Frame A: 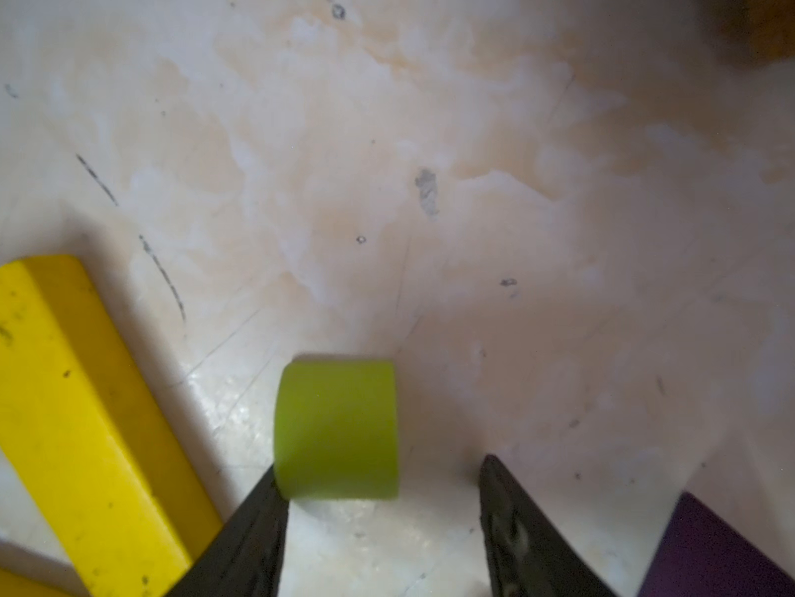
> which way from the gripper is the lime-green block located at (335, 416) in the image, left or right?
Left
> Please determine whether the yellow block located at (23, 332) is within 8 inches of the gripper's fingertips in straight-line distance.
Yes
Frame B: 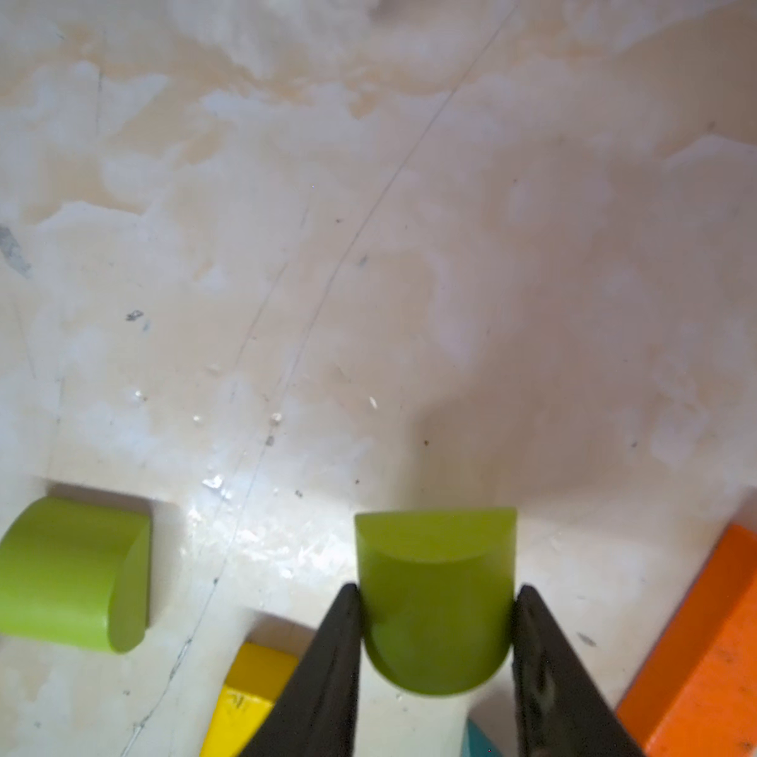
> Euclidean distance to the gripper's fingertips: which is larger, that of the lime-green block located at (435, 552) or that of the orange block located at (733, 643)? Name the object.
The orange block
